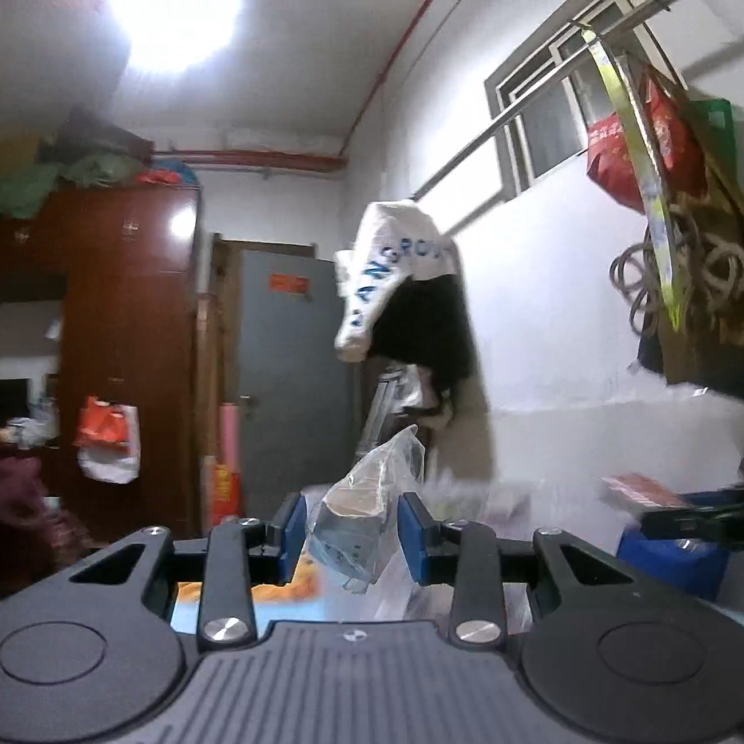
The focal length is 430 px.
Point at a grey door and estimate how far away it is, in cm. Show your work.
Pixel: (294, 372)
Edges: (238, 385), (352, 382)
Size in pixels = √((352 - 238)² + (385 - 382)²) = 114 px
True size ≈ 76.2 cm
Depth = focal length · true size / size in pixels = 430 · 76.2 / 114 = 287.4 cm
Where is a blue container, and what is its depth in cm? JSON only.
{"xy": [666, 555], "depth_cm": 56.0}
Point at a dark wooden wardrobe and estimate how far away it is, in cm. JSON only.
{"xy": [122, 344], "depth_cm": 215.5}
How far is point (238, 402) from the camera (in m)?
2.674
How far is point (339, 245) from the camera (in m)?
3.052
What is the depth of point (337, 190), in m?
3.108
